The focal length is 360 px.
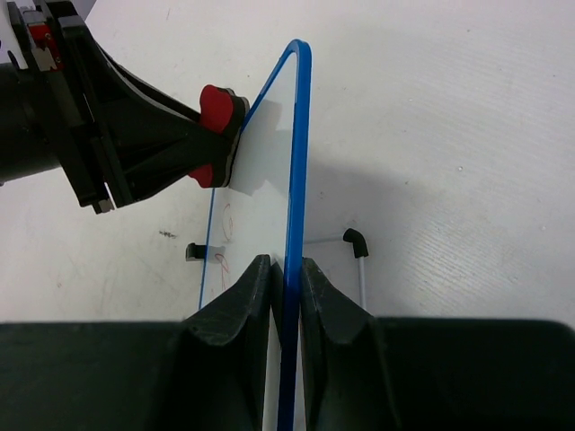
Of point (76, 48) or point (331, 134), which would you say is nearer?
point (76, 48)

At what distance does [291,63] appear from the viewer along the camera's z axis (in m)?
0.160

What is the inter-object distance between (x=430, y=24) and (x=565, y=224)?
189mm

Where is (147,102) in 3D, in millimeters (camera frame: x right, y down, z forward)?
(-75, -61, 191)

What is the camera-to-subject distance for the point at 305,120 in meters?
0.144

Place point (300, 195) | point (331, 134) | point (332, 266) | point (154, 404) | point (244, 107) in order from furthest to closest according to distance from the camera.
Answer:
point (331, 134) → point (332, 266) → point (244, 107) → point (300, 195) → point (154, 404)

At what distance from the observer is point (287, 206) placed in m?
0.139

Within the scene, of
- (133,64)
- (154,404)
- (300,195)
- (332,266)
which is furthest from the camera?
(133,64)

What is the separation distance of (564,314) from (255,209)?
198mm

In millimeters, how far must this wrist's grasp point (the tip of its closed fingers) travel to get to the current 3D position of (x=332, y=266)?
146

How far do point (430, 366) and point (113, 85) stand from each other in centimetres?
18.9

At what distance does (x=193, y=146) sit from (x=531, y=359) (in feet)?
0.733

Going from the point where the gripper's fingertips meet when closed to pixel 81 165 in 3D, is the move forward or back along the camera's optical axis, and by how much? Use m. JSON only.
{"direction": "forward", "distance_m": 0.032}

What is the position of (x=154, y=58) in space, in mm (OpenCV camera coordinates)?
(-171, -203, 458)

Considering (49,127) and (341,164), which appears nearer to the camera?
(49,127)

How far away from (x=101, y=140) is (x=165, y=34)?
1.135ft

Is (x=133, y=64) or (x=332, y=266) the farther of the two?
(x=133, y=64)

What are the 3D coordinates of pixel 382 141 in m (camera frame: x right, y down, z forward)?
(0.080, -0.060, 0.291)

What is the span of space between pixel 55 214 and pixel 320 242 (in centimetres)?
39.6

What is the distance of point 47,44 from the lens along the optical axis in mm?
154

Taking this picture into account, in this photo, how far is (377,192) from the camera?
28.3 cm

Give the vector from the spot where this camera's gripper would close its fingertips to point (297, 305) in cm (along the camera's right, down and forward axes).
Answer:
(0.7, 1.3, -2.5)

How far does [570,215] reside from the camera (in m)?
0.222

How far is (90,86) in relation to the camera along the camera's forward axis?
0.164 meters

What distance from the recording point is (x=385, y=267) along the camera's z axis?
268mm

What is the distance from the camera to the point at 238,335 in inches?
2.46

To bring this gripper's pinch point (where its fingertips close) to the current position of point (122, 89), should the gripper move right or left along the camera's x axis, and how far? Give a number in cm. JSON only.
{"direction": "left", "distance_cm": 7.9}
